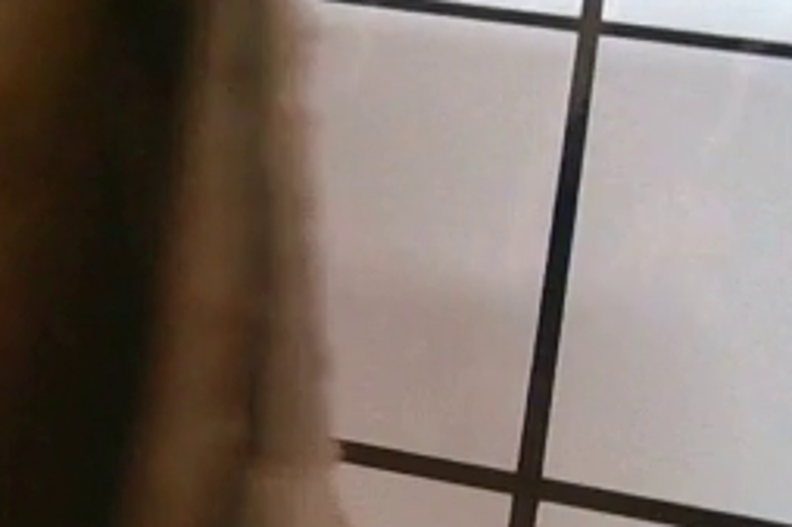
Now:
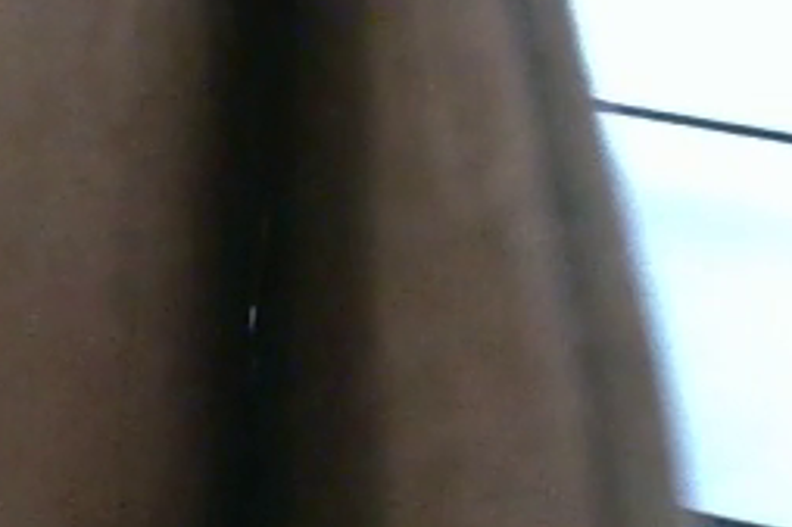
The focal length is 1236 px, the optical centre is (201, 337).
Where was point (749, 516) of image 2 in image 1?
out of view
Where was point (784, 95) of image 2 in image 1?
out of view
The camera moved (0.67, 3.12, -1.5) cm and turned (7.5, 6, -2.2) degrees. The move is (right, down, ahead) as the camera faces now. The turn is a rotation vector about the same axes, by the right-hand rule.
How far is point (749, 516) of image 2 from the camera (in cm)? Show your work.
Same point in image 1: out of view, so can't triangulate
Estimated depth ≈ 20.0 cm
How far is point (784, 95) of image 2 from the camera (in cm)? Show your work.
Same point in image 1: out of view, so can't triangulate
Estimated depth ≈ 26.6 cm
